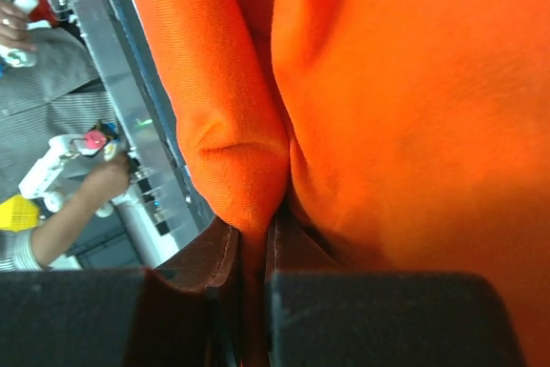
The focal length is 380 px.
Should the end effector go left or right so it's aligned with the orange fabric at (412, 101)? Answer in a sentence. In the photo, the orange fabric is found to the right of the gripper.
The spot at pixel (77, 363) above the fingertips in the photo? No.
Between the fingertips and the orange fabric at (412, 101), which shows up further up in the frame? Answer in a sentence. The orange fabric at (412, 101) is further up in the frame.
